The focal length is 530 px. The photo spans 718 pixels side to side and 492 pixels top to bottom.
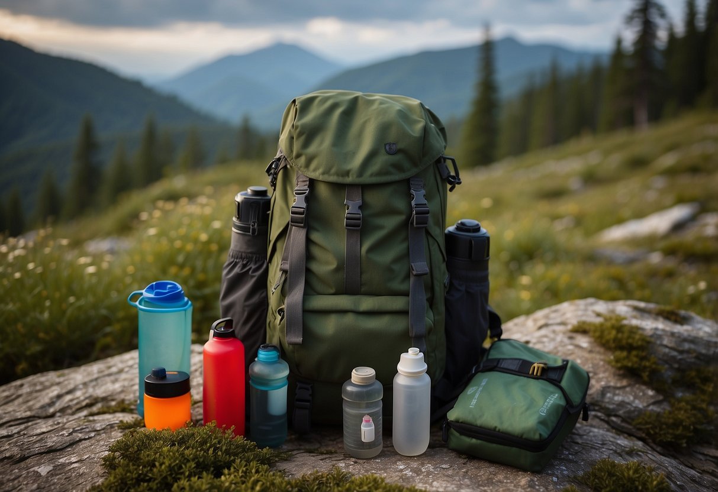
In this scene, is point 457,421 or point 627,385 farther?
point 627,385

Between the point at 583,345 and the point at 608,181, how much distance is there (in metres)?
12.0

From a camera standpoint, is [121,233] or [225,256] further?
[121,233]

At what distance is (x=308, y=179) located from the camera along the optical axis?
298 cm

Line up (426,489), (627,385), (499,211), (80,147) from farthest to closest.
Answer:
1. (80,147)
2. (499,211)
3. (627,385)
4. (426,489)

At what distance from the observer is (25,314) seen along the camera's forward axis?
4594 mm

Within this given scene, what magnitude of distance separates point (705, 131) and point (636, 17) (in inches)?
682

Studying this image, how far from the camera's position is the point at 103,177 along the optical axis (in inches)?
2482

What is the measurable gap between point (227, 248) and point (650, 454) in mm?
4321

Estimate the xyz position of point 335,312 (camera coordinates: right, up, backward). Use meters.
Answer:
(-0.13, -0.37, -2.88)

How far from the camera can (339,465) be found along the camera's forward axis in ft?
8.65

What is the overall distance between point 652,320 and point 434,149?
2.59 metres

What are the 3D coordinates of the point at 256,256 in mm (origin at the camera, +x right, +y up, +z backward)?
(-639, -68, -3275)

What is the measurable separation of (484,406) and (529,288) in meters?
3.66

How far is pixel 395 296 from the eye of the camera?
115 inches

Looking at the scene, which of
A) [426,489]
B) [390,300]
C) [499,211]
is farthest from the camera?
[499,211]

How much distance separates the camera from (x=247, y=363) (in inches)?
130

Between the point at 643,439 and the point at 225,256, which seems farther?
the point at 225,256

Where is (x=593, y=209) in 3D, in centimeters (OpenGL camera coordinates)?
(487, 77, -1091)

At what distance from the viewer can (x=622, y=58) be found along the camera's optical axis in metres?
40.0

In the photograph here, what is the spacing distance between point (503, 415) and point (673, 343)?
205 centimetres

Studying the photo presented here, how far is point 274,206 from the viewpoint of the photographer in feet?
10.4

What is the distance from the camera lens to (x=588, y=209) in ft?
36.3
